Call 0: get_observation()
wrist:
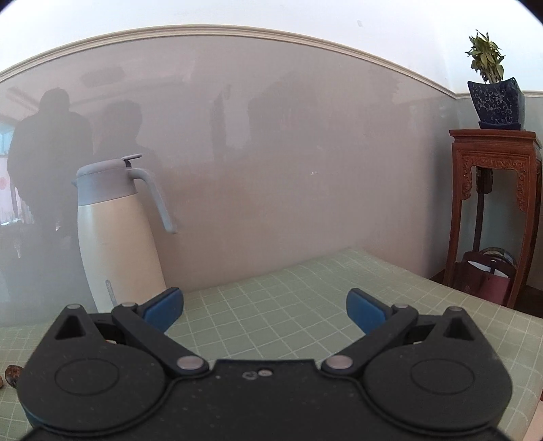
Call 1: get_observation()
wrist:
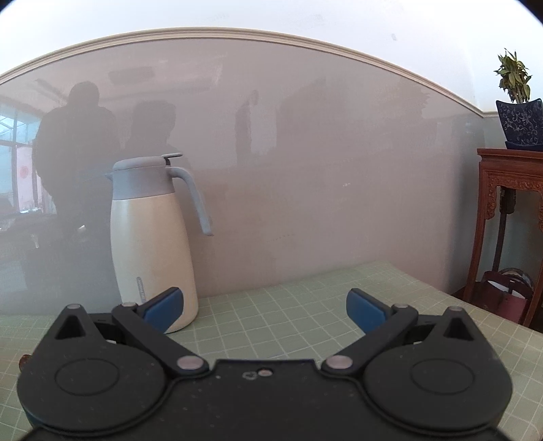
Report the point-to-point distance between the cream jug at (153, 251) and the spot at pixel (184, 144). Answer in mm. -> 222
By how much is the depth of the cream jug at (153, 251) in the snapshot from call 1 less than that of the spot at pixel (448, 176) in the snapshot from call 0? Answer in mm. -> 537
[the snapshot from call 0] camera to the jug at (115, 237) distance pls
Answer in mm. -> 315
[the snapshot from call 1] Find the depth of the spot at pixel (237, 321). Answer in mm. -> 395
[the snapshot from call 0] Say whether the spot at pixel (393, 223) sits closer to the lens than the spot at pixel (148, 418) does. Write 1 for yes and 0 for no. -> 0
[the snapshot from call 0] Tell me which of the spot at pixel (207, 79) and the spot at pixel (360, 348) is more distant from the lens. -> spot at pixel (207, 79)
